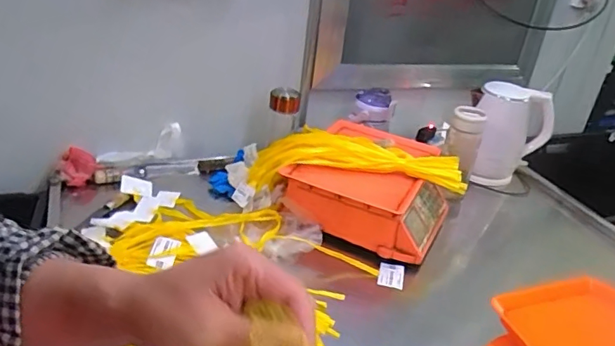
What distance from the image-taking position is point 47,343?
0.329 metres

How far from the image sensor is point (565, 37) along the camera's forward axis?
1247 mm

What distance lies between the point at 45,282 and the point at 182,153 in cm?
82.2

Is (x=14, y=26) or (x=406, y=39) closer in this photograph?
(x=14, y=26)

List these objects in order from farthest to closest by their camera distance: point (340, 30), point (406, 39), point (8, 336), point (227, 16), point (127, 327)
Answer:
point (340, 30), point (406, 39), point (227, 16), point (8, 336), point (127, 327)

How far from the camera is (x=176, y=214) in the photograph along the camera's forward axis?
96.3 cm

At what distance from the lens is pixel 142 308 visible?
0.283m

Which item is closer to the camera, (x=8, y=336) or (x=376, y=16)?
(x=8, y=336)

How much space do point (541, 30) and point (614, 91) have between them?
632 mm

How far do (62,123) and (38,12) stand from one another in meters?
0.222

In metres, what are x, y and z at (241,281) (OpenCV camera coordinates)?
(-0.037, 0.061, 0.283)

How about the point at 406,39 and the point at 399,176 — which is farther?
the point at 406,39

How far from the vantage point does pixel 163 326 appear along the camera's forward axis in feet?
0.907

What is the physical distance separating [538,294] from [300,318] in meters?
0.541

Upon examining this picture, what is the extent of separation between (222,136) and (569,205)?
2.696ft

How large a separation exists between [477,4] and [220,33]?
64.8 cm

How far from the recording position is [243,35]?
3.605ft

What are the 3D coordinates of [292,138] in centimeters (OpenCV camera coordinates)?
(-3.0, -6.9, 100.7)

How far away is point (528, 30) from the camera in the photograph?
1264mm

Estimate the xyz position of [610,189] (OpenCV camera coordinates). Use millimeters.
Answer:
(1005, 56, 1659)

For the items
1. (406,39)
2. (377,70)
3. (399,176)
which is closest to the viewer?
(399,176)

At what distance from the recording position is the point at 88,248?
1.269 ft

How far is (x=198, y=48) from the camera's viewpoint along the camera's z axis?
3.481 ft
